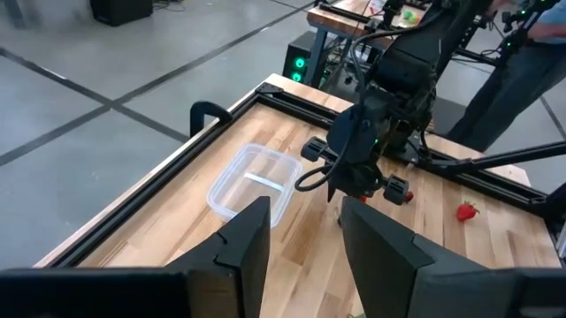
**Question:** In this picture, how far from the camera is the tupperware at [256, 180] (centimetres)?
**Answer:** 57 centimetres

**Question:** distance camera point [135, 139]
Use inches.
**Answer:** 73 inches

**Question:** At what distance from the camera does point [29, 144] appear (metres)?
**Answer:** 1.65 metres

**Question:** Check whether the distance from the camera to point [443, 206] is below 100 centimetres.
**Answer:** yep

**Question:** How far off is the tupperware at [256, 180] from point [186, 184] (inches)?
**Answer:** 5 inches

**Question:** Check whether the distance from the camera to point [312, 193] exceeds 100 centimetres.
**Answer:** nope

